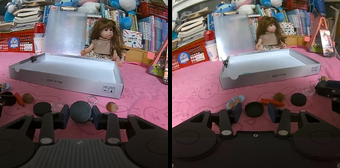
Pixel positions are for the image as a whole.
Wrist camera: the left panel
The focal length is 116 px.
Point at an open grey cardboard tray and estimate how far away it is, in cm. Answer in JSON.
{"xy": [66, 82], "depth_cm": 25.7}
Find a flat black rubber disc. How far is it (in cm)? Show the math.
Position in the image: (80, 111)
Edges: (80, 100), (80, 123)
Span in pixels = 123 - 100 = 23 px
Physical span ≈ 3.1 cm
Depth = focal length · physical span / span in pixels = 116 · 3.1 / 23 = 15.6 cm
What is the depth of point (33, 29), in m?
0.604
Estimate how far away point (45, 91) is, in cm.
25.1
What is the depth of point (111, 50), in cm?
54.1
